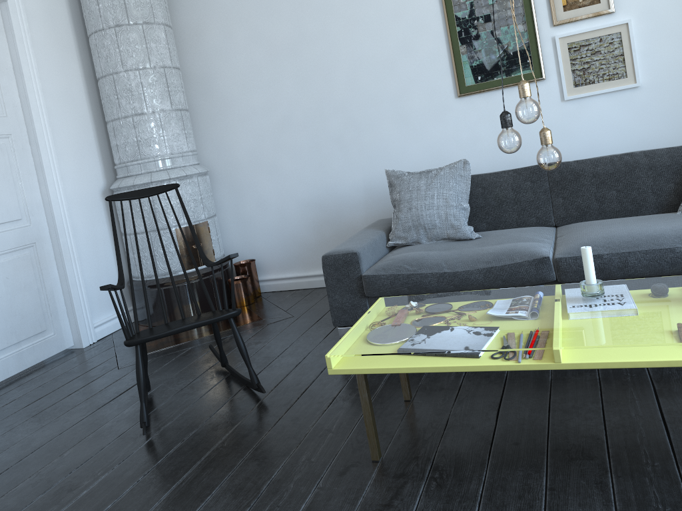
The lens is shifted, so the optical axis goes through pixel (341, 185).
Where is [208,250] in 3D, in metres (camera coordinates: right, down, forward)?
(-0.98, 0.48, 4.33)

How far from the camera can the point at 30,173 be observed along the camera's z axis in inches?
153

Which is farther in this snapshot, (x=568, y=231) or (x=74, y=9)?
(x=74, y=9)

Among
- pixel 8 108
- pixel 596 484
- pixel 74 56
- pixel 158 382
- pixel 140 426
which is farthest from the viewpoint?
pixel 74 56

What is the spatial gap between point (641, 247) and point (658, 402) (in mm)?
778

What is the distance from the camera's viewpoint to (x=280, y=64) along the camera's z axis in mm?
4354

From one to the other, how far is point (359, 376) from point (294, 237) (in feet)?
8.62

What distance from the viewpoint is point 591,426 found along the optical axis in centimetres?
192

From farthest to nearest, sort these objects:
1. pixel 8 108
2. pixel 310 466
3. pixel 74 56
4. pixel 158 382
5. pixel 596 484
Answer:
pixel 74 56
pixel 8 108
pixel 158 382
pixel 310 466
pixel 596 484

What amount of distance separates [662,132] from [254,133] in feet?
9.11

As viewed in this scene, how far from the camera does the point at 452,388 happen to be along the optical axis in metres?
2.37

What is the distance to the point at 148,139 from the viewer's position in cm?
416

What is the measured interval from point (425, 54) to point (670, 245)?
2015 millimetres

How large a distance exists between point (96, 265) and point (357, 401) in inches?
102

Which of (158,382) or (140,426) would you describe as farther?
(158,382)

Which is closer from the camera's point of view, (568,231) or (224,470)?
(224,470)

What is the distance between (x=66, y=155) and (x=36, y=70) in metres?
0.60

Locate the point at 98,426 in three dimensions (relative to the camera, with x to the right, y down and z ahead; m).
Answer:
(-1.09, 1.08, 2.64)

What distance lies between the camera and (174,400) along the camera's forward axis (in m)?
2.78

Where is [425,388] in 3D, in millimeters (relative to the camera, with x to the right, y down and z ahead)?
(350, 835, 2416)

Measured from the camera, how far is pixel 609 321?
10.1m

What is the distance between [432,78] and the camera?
3.97 m

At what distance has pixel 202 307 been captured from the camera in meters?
4.23
